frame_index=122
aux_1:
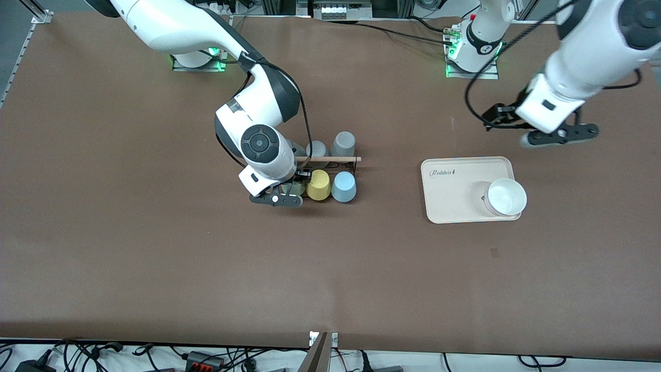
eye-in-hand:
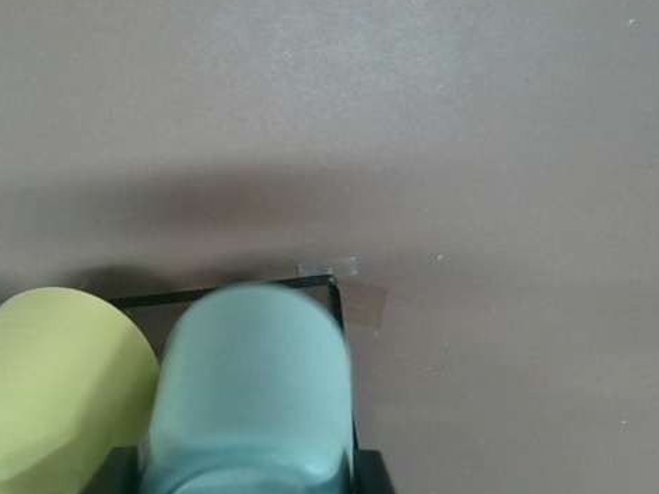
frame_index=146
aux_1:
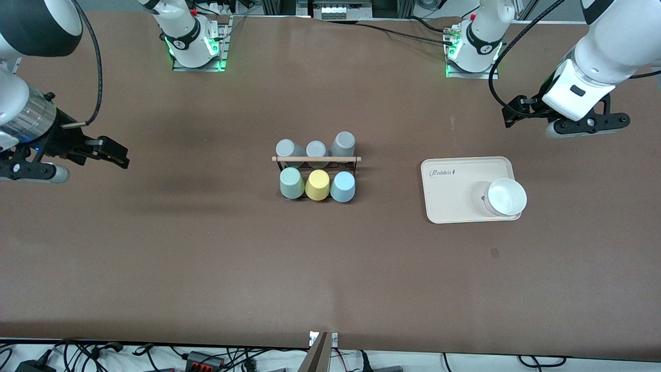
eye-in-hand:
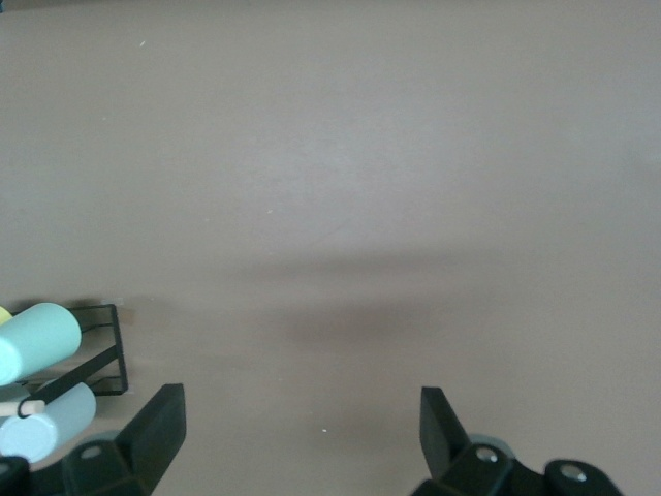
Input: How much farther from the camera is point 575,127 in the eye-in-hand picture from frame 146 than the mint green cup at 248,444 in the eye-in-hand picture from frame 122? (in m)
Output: 0.402 metres.
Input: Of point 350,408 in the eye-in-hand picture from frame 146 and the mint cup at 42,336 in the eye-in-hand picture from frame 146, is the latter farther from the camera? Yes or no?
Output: No.
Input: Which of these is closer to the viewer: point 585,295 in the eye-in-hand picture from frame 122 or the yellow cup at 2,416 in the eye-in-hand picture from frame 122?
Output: The yellow cup at 2,416 in the eye-in-hand picture from frame 122.
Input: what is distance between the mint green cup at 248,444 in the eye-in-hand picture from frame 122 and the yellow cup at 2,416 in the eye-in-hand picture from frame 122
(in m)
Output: 0.068 metres.
